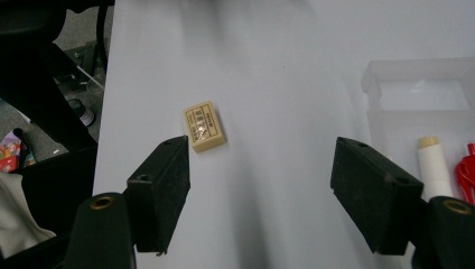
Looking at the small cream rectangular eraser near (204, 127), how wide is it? roughly 2.3 cm
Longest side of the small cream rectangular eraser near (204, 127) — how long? Roughly 3.4 cm at its longest.
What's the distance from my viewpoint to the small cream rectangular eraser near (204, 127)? Somewhere near 17.4 cm.
